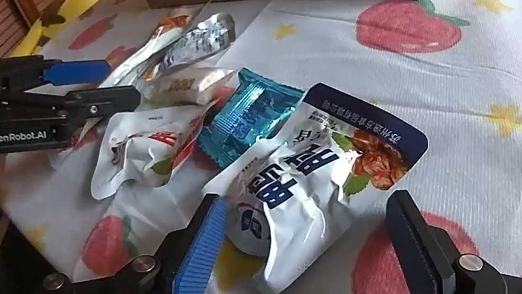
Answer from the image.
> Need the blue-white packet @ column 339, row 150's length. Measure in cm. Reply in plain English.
It's 8.3 cm long.
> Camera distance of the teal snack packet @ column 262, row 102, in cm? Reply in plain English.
16.1 cm, roughly.
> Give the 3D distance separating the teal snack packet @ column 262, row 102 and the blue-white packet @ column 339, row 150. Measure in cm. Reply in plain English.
roughly 5.2 cm
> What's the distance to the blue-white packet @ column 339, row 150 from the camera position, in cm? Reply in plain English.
I'd say 12.9 cm.
